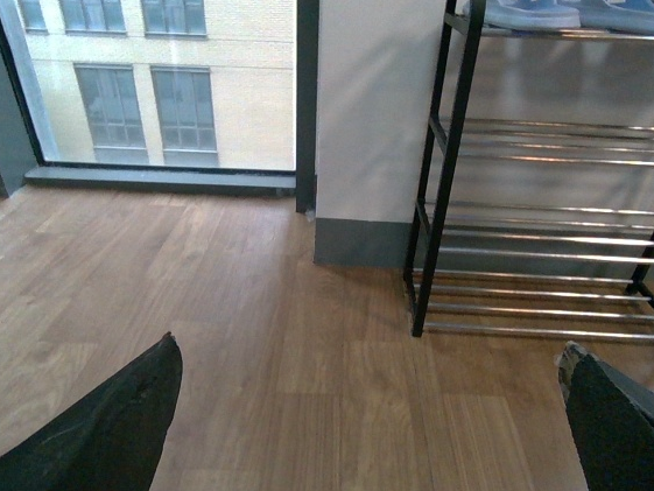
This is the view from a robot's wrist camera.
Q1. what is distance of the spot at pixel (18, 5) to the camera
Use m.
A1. ~1.322 metres

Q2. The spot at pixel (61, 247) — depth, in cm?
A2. ~106.0 centimetres

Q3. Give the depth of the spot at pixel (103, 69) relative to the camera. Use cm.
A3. ~140.8 centimetres

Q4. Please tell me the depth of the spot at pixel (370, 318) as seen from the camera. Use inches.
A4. ~33.9 inches

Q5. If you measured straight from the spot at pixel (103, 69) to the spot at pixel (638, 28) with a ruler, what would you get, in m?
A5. ~1.374 metres

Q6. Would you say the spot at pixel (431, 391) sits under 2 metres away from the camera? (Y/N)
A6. Y

